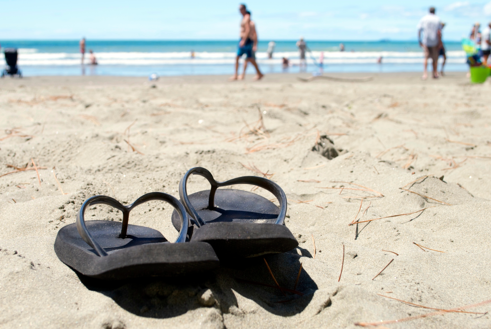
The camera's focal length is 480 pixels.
So which is further, the pine needle on sand at (389, 216) or the flip flop y-strap at (126, 215)?
Of the pine needle on sand at (389, 216) and the flip flop y-strap at (126, 215), the one sitting further away is the pine needle on sand.
I'd like the real length of the pine needle on sand at (389, 216), please. [centimetres]
The maximum extent of the pine needle on sand at (389, 216) is roughly 13.3 cm.
How far does the pine needle on sand at (389, 216) sit from the flip flop y-strap at (126, 215) (centimetres)?
In the real scene, the flip flop y-strap at (126, 215) and the pine needle on sand at (389, 216) are separated by 37.9 cm, point to point.
